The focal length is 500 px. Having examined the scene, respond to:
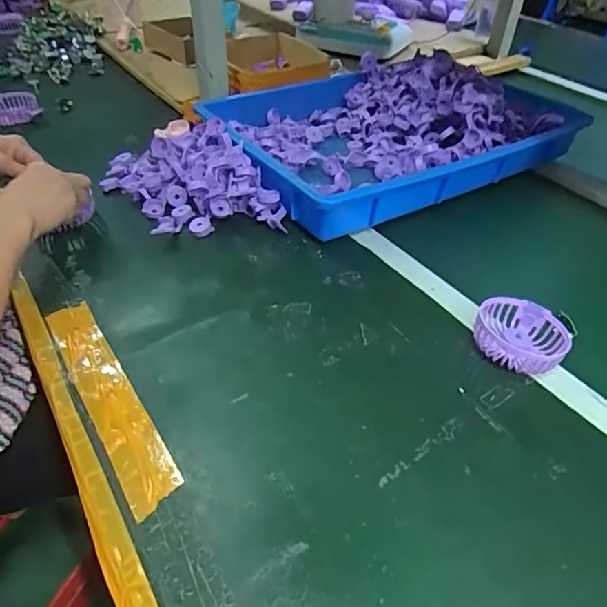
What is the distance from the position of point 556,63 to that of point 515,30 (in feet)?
1.438

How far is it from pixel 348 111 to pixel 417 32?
1.912ft

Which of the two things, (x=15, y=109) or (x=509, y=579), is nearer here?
(x=509, y=579)

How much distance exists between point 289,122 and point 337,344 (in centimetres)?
48.5

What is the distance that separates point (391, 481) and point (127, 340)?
29.7cm

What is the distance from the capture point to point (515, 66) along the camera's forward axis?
1.178 metres

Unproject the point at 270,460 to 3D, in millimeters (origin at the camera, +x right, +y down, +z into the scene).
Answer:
(-28, 134, 429)

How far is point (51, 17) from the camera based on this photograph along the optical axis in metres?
1.120

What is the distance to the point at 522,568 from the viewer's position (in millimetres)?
369

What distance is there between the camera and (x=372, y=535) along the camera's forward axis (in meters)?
0.387

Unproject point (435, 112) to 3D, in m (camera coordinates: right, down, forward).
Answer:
(0.216, -0.314, 0.818)

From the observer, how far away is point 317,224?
2.029 feet

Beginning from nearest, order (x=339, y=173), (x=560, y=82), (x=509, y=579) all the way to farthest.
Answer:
(x=509, y=579) → (x=339, y=173) → (x=560, y=82)

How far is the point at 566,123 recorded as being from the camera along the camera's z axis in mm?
772

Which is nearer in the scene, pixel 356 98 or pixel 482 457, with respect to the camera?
pixel 482 457

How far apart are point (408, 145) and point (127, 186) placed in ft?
1.480

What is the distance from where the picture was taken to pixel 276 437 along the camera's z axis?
1.468ft

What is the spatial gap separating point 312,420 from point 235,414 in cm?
7.1

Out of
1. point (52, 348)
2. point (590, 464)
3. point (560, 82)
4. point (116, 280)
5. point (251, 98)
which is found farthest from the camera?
point (560, 82)

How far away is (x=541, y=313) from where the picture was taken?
1.748 feet

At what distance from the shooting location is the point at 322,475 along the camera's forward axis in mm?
420

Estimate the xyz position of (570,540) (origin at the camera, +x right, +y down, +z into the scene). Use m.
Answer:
(0.199, 0.177, 0.381)

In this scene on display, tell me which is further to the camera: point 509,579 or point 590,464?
point 590,464
